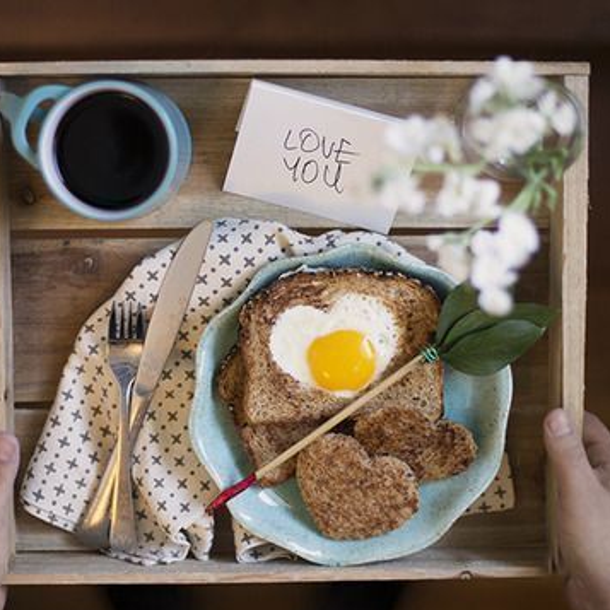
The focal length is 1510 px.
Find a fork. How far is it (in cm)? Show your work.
Location: (117, 472)
Endpoints: (110, 547), (129, 303)
Span in the image = √((129 − 110)² + (547 − 303)²) = 245 px
Real span ≈ 16.3 cm
Distance from the camera = focal length × real span / span in the image = 1510 × 16.3 / 245 = 100.5 cm
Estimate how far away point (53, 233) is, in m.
1.035
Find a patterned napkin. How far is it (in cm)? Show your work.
Location: (171, 404)
Endpoints: (69, 530), (298, 233)
Span in the image = √((298 − 69)² + (530 − 233)²) = 375 px
Real span ≈ 25.1 cm
Distance from the camera = focal length × real span / span in the image = 1510 × 25.1 / 375 = 101.1 cm
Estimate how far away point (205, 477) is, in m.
1.013
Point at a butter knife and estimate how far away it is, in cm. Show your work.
Location: (158, 354)
Endpoints: (110, 542), (199, 224)
Span in the image = √((199 − 110)² + (542 − 224)²) = 330 px
Real span ≈ 21.7 cm
Distance from the camera = focal length × real span / span in the image = 1510 × 21.7 / 330 = 99.3 cm
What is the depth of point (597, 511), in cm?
97.2
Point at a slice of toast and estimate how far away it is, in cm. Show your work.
Location: (322, 296)
Endpoints: (243, 363), (436, 320)
Span in the image = √((436 − 243)² + (363 − 320)²) = 198 px
Real span ≈ 12.7 cm
Distance from the camera = focal length × real span / span in the image = 1510 × 12.7 / 198 = 96.9 cm
